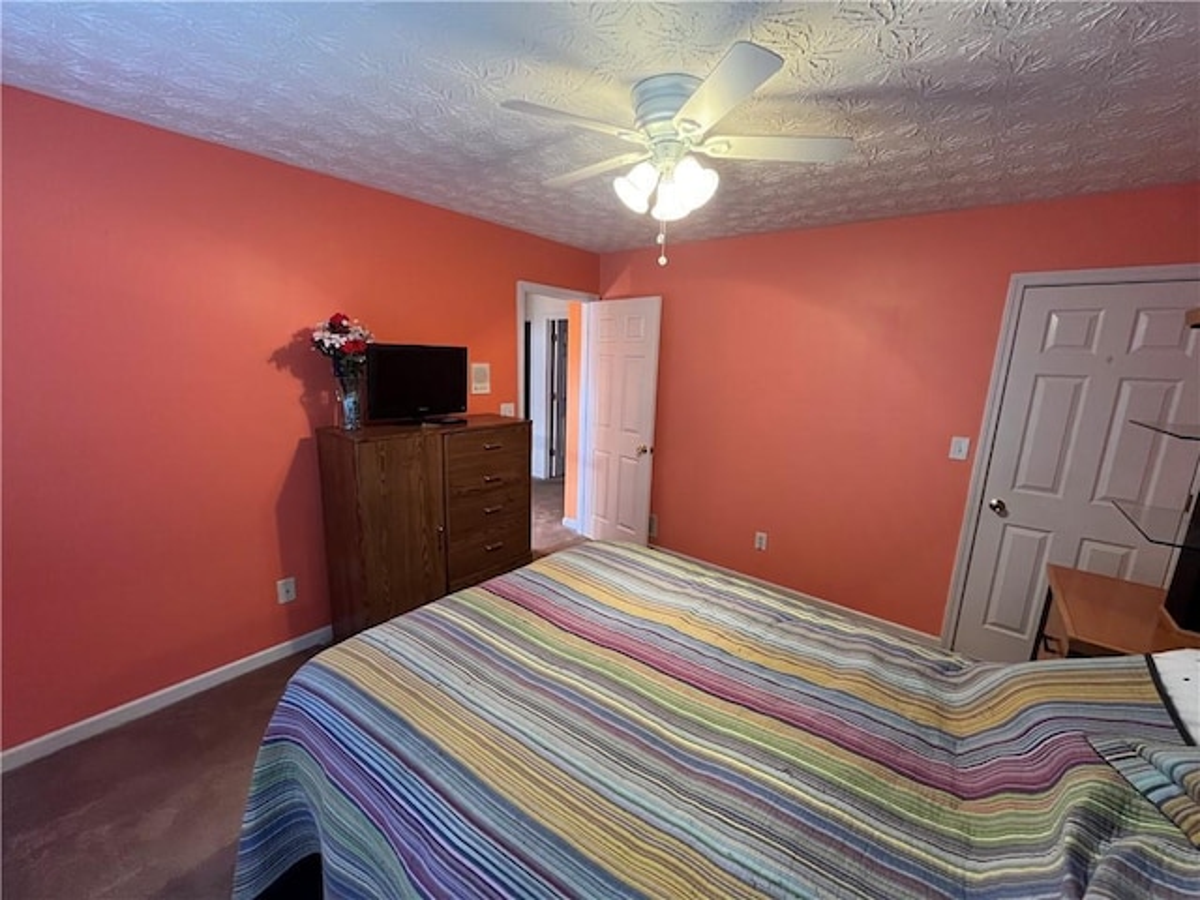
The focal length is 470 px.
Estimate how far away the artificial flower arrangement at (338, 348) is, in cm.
222.7
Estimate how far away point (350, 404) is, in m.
2.32
